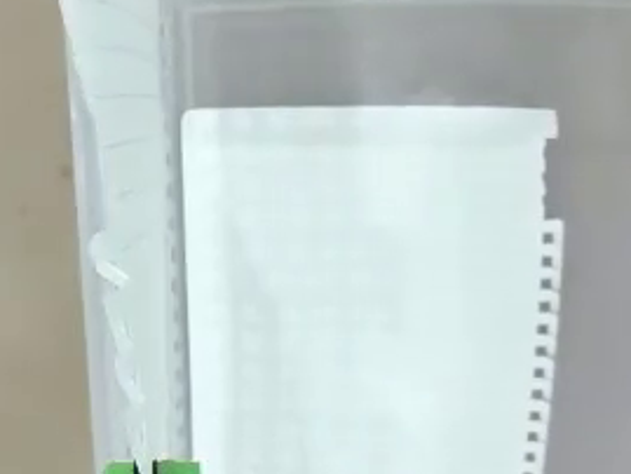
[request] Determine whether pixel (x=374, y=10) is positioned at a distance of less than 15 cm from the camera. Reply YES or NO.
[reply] NO
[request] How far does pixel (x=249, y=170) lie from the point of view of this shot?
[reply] ~31.7 cm
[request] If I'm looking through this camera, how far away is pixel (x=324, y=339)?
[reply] ~32.4 cm
